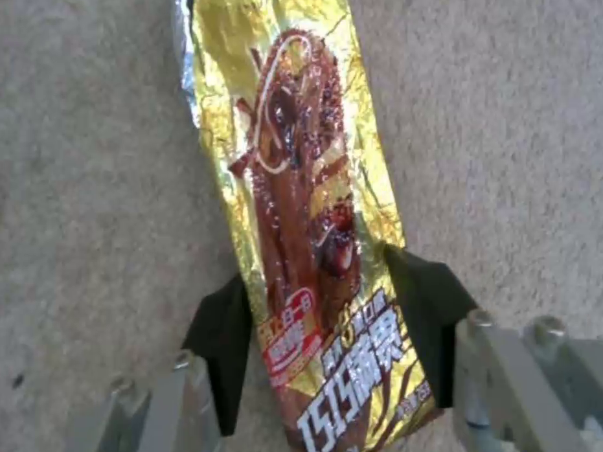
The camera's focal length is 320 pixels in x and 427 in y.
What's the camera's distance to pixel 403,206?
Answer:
That's 0.134 m.
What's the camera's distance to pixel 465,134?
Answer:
That's 0.140 m.
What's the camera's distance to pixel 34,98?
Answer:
That's 0.102 m.
